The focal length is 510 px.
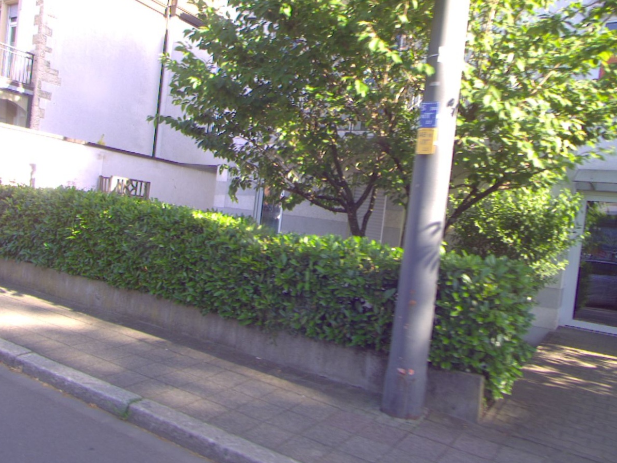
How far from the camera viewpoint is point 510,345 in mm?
4003

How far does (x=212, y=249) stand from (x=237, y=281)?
1.54ft

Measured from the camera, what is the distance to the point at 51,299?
22.6 ft

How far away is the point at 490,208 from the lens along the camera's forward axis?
756 cm

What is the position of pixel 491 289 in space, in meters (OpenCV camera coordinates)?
(1.44, 0.44, 3.97)

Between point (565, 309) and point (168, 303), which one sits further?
point (565, 309)

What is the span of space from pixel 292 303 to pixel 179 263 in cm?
150

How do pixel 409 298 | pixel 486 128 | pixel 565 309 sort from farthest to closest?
1. pixel 565 309
2. pixel 486 128
3. pixel 409 298

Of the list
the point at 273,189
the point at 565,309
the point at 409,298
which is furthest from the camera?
the point at 565,309

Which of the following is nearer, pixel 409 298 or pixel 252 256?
pixel 409 298

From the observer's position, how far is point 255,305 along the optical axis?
5.08m

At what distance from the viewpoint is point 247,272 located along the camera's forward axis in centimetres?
516

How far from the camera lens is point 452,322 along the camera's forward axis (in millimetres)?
4095

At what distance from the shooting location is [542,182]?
17.4ft

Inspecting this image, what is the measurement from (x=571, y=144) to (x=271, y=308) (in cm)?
361

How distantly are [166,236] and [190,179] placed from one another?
1151 centimetres

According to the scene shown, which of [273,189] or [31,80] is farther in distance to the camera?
[31,80]

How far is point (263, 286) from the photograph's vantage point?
5006mm

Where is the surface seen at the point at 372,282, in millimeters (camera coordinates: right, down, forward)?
(560, 429, 4426)

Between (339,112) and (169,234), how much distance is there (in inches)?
89.4

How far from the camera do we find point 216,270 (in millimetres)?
5319

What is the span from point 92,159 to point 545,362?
40.2ft

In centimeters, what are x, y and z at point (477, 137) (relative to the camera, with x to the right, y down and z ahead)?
(147, -79, 442)
